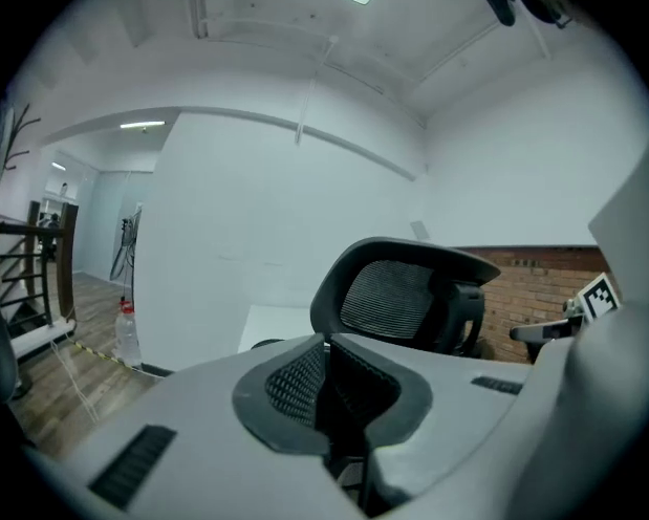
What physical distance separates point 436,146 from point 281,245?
79.42 inches

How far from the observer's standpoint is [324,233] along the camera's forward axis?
1185mm

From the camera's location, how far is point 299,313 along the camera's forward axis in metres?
1.020

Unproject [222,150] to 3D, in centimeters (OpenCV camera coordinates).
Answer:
(-73.8, -79.2, 89.4)

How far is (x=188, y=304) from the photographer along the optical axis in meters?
0.889

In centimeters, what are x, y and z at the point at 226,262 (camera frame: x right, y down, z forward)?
(-65.5, 1.9, 97.1)

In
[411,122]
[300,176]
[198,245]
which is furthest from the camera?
[411,122]

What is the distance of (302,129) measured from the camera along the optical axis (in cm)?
104.8

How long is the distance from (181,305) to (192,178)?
2.927ft

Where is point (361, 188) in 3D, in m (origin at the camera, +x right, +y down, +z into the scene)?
(0.314, -0.617, 1.268)

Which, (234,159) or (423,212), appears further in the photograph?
(423,212)

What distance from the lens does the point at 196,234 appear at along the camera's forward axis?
0.892 metres

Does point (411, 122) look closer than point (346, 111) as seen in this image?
No

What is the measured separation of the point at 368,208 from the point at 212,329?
5.109 ft

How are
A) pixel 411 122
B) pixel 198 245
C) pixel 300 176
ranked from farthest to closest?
pixel 411 122 > pixel 300 176 > pixel 198 245

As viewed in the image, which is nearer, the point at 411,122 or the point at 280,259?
the point at 280,259

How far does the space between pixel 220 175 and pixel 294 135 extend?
25.19 inches

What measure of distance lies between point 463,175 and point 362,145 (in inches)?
40.31

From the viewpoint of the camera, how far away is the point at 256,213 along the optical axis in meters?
1.016

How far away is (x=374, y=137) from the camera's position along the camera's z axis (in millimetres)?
1254

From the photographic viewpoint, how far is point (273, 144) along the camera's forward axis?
1.008 meters

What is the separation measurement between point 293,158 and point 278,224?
0.527 metres

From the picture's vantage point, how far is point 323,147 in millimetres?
1135
